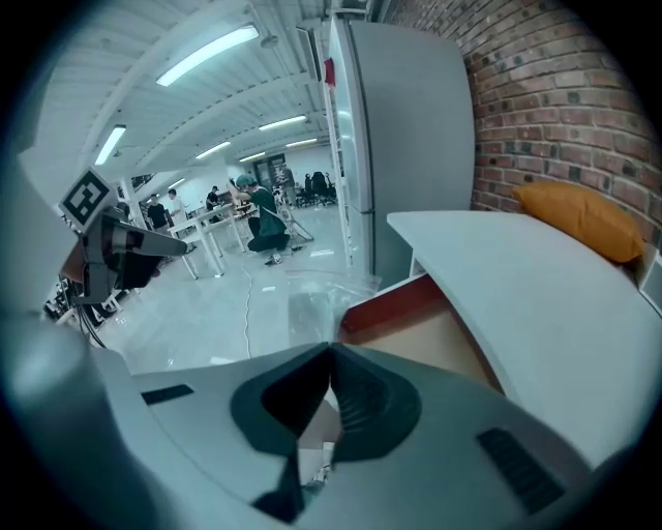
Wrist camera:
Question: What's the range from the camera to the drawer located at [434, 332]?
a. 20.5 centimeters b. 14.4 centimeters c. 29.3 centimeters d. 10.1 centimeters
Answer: c

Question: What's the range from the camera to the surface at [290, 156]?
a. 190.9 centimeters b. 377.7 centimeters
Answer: b

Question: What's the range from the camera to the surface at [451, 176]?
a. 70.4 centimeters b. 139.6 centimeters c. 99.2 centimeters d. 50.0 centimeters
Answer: d

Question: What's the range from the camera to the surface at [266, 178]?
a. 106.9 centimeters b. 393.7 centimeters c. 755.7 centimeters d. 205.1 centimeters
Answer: b

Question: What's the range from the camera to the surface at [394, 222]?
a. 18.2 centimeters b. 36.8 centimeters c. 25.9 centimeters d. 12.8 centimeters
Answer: c

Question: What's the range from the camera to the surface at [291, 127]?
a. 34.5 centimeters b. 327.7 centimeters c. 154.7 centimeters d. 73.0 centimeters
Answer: b

